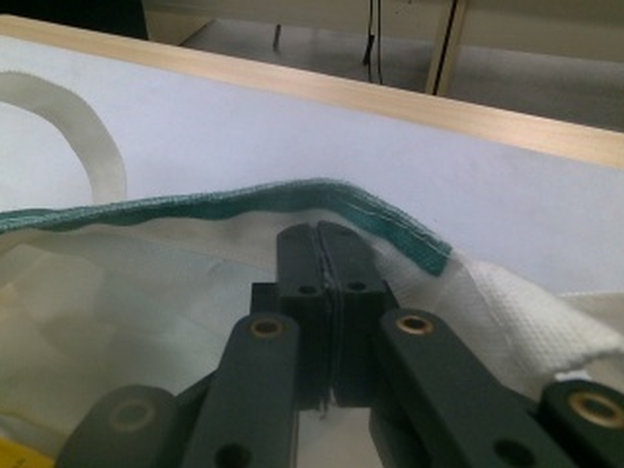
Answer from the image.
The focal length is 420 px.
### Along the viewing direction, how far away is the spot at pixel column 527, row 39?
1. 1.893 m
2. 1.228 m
2. 1.228 m

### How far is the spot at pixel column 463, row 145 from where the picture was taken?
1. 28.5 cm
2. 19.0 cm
1. 28.5 cm

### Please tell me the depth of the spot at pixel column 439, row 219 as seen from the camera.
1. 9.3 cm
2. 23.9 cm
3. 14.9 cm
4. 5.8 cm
2. 23.9 cm

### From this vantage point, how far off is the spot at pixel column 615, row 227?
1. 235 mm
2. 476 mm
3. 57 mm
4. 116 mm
1. 235 mm

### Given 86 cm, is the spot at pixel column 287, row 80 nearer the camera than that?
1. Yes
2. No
1. Yes

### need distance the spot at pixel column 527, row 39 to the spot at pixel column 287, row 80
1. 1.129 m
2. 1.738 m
1. 1.129 m

